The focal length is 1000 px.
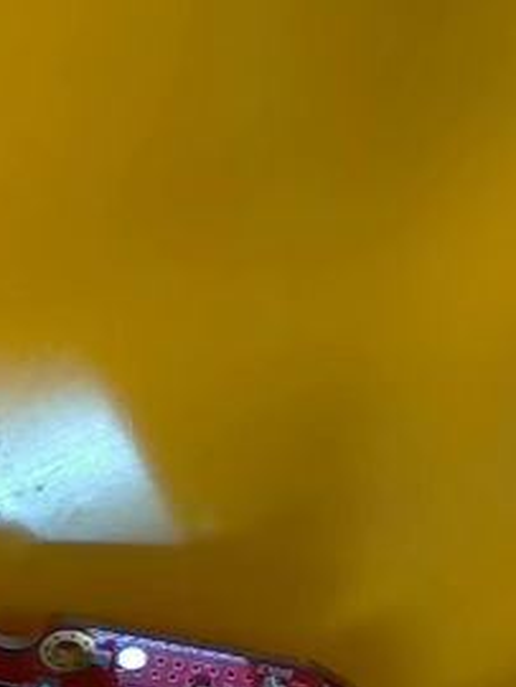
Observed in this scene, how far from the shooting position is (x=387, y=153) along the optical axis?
0.10 meters

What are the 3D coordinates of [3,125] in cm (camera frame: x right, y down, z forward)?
(-2.2, -1.9, 8.3)

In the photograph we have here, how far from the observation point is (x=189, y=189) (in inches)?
3.58

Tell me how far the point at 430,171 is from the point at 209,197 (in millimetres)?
22

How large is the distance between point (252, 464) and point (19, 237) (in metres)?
0.04

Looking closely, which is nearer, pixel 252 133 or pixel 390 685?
pixel 252 133

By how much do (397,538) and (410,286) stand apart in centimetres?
3.4

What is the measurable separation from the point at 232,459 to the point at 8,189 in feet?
0.13

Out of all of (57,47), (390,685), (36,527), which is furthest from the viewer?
(390,685)

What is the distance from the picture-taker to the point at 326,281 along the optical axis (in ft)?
0.33

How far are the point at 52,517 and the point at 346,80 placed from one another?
2.11 inches

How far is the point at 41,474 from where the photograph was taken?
10.2 cm

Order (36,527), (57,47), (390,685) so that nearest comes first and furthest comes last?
(57,47) < (36,527) < (390,685)

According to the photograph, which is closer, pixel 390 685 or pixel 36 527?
pixel 36 527

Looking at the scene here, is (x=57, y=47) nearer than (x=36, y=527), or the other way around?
(x=57, y=47)

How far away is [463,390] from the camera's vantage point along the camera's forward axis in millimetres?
113

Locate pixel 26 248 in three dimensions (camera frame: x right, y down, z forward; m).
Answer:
(-0.021, -0.009, 0.089)

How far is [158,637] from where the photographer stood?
0.11 m

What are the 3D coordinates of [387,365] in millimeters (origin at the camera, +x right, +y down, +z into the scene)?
(13, 2, 108)

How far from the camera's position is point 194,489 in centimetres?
10.9

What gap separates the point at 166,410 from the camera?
10.3cm

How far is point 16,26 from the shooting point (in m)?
0.08
